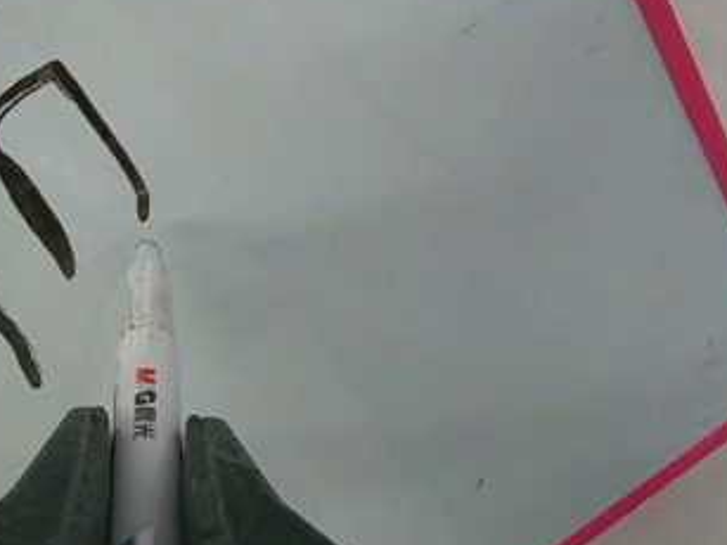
Q: How far do you reckon the spot at (408, 228) is from the spot at (131, 72) in mm?
A: 63
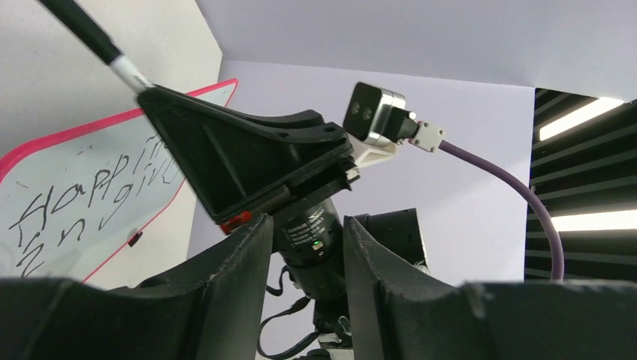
Q: How far do you reckon the spot at (535, 42) is from the spot at (596, 196) in mm?
A: 1770
